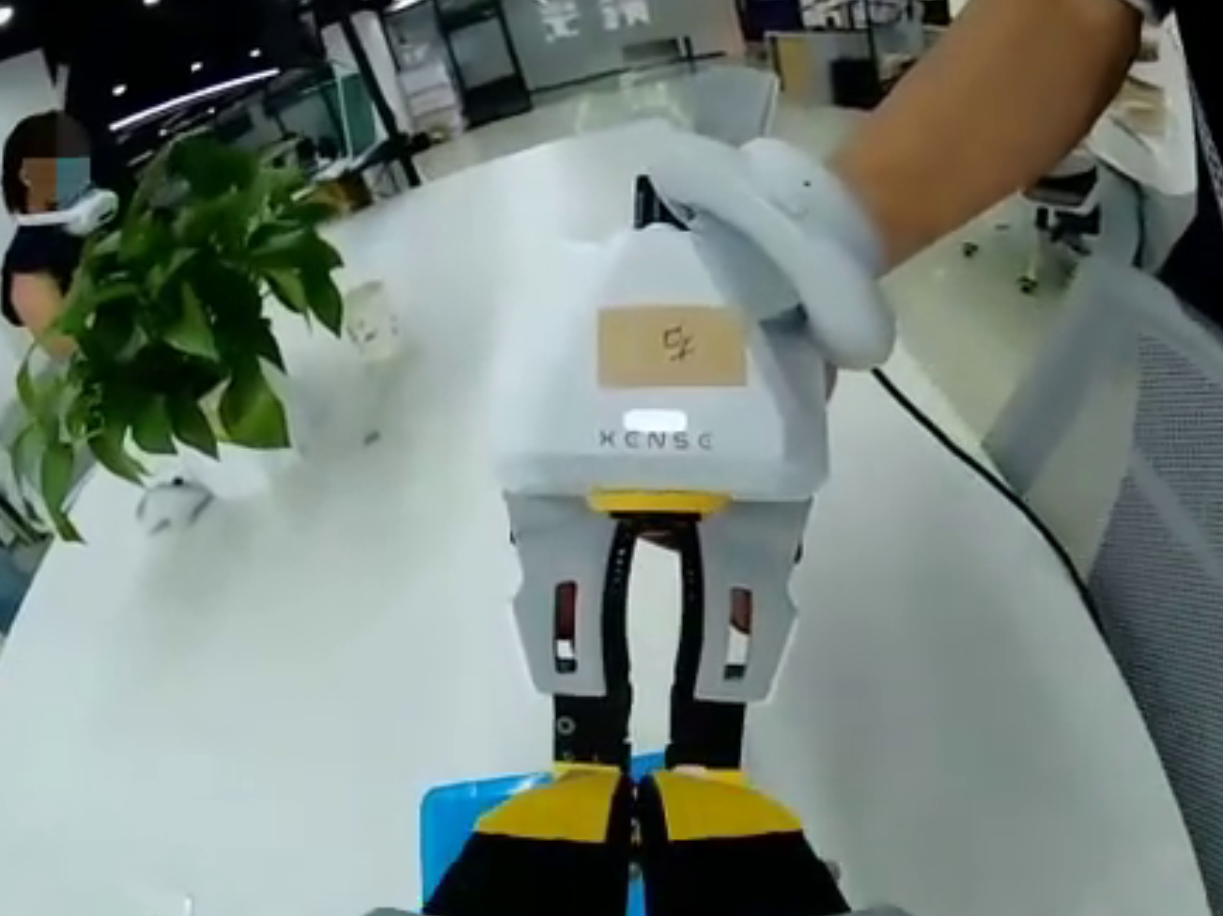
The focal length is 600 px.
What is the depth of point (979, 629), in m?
0.279
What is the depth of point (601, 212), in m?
0.824
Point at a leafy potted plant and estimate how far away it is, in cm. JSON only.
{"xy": [164, 311], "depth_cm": 31.4}
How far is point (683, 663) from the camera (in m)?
0.171
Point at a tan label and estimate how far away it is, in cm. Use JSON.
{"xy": [655, 345], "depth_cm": 9.9}
